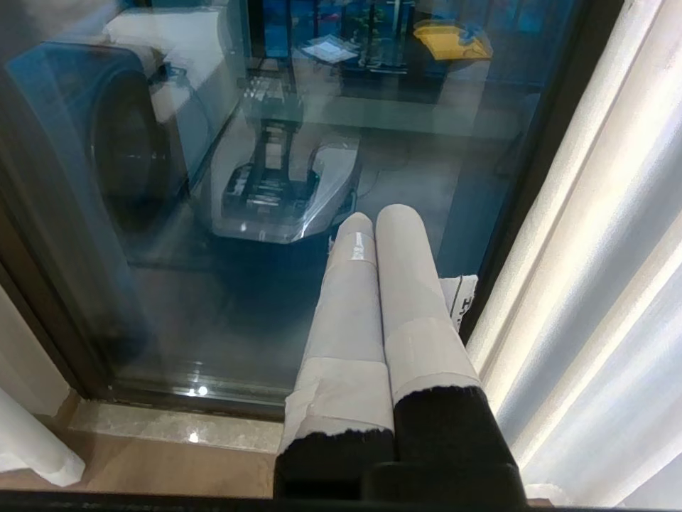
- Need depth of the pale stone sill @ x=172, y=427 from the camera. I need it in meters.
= 1.24
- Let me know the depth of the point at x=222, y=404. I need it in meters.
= 1.25
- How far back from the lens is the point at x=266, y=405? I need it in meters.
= 1.24
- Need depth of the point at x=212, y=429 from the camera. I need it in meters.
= 1.23
